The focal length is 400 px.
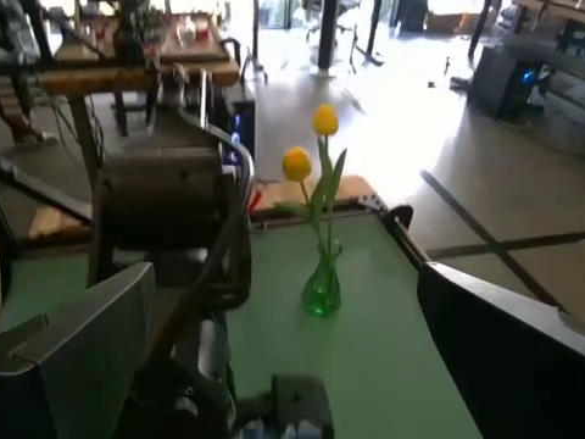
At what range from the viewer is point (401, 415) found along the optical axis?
540 mm

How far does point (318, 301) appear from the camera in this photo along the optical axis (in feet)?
2.136

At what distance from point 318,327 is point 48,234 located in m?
0.549

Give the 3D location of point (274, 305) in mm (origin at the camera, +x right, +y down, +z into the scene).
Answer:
(-31, 144, 666)

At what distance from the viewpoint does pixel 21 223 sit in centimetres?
76.5

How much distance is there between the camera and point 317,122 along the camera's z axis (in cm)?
58.4

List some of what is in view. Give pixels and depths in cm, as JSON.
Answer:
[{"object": "green vase", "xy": [321, 287], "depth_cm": 63.9}]

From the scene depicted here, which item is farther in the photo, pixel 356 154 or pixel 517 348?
pixel 356 154

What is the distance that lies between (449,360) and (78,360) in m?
0.082

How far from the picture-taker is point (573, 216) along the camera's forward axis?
94.72 inches

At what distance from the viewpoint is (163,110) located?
11.57 inches

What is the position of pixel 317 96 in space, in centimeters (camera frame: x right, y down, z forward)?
(22.0, -111.9, 361.4)

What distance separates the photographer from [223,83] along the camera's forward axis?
5.226 feet

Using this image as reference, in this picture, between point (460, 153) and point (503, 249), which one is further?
point (460, 153)

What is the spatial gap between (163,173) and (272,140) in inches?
106.78

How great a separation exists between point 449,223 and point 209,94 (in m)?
2.143

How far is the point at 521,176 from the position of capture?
2.733 m

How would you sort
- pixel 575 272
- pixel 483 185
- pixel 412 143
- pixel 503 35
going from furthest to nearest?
1. pixel 503 35
2. pixel 412 143
3. pixel 483 185
4. pixel 575 272
